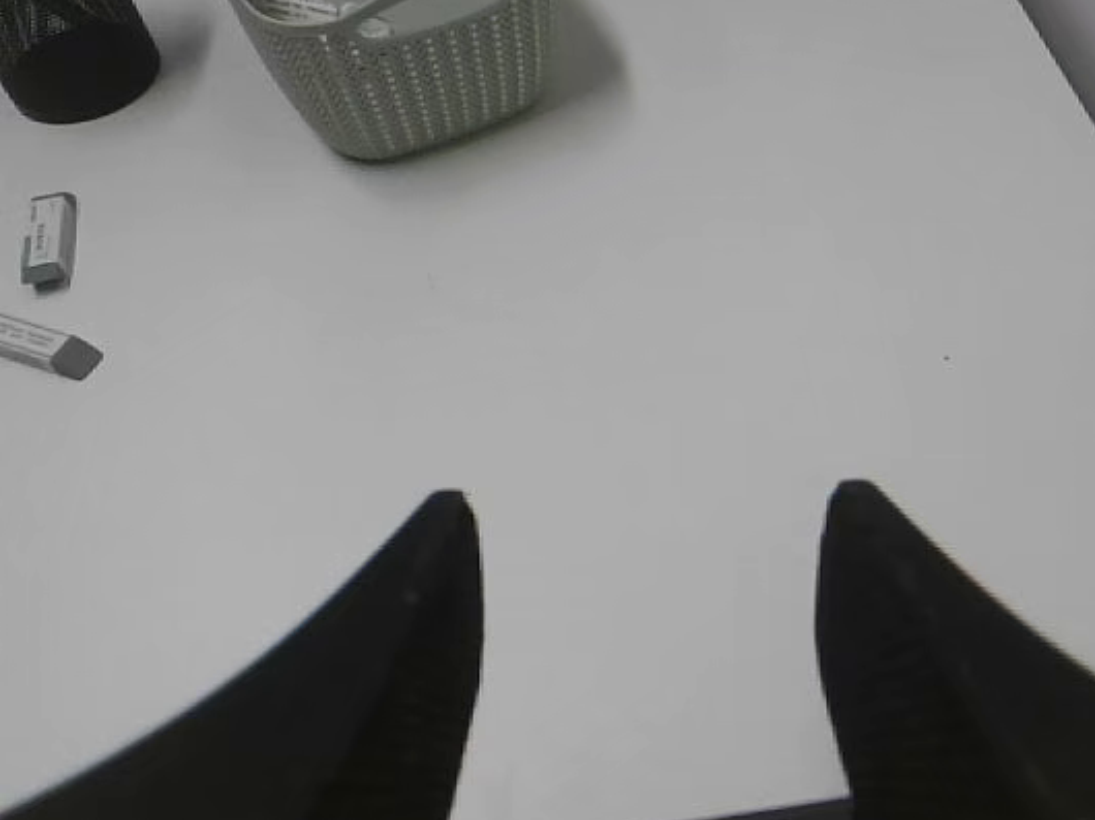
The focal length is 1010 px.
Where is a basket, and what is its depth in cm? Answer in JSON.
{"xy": [486, 42], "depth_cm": 46.3}
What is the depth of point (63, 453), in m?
0.406
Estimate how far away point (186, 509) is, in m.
0.388
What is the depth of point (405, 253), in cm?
46.3
